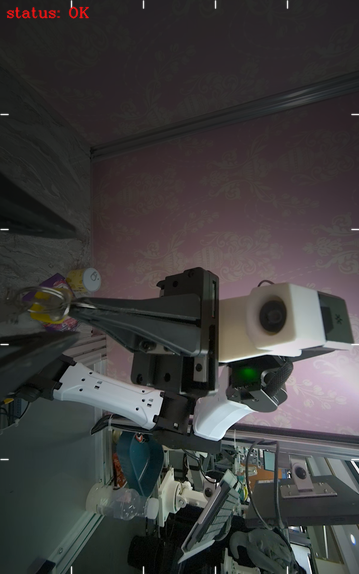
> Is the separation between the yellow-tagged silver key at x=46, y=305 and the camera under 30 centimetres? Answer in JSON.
{"value": true}
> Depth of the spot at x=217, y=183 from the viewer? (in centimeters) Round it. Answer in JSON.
{"value_cm": 69}
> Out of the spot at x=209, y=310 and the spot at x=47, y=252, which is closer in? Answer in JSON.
{"value": "spot at x=209, y=310"}
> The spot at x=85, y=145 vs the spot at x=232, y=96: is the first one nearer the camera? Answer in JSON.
{"value": false}
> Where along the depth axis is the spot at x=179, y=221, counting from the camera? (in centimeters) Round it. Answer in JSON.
{"value_cm": 72}
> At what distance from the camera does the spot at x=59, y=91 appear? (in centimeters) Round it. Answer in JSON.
{"value_cm": 60}
